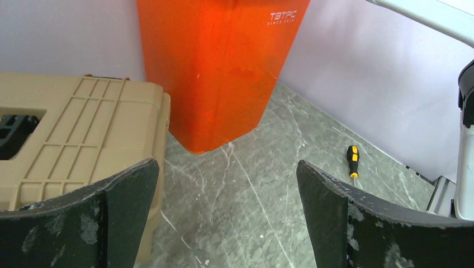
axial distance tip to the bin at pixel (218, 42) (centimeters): 26.5
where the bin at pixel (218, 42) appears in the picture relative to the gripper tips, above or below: above
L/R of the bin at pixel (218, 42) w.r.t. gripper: left
